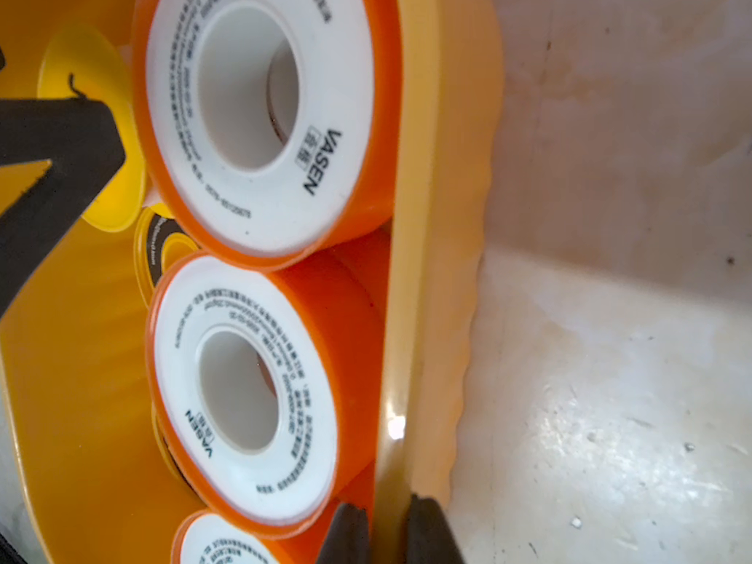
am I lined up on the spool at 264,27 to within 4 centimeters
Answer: no
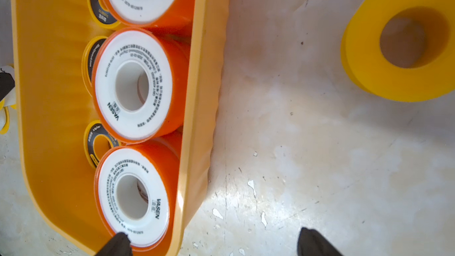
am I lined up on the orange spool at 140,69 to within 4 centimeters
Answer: no
